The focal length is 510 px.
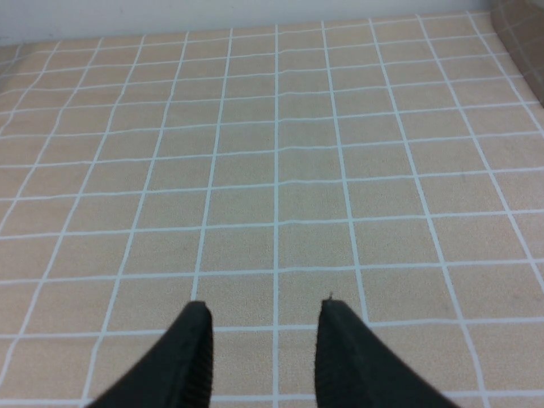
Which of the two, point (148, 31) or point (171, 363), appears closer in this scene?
point (171, 363)

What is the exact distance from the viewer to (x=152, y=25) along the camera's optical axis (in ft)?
1.849

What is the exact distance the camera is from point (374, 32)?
519mm

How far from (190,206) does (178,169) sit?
4.3 centimetres

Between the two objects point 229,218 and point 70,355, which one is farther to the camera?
point 229,218

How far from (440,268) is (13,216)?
0.940 feet

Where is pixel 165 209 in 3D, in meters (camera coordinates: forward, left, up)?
(0.349, 0.073, -0.004)

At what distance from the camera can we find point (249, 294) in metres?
0.291

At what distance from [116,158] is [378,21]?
0.310m

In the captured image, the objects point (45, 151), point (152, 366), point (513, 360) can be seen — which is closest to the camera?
point (152, 366)

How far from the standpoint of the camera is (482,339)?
0.852 ft

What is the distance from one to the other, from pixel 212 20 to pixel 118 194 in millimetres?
276

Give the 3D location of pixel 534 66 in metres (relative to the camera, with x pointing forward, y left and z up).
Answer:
(0.396, -0.197, 0.104)

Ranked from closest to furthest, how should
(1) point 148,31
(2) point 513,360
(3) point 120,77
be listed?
(2) point 513,360, (3) point 120,77, (1) point 148,31

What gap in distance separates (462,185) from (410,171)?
3.5cm

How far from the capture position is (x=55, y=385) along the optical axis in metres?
0.258

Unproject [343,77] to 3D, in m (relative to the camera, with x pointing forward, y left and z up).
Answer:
(0.460, -0.064, 0.113)

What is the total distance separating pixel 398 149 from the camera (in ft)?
1.240

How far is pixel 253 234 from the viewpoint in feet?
1.069

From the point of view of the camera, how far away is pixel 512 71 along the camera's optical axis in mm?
442

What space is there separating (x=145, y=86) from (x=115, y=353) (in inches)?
11.15

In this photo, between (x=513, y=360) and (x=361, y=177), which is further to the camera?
(x=361, y=177)

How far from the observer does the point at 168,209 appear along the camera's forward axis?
1.148 ft
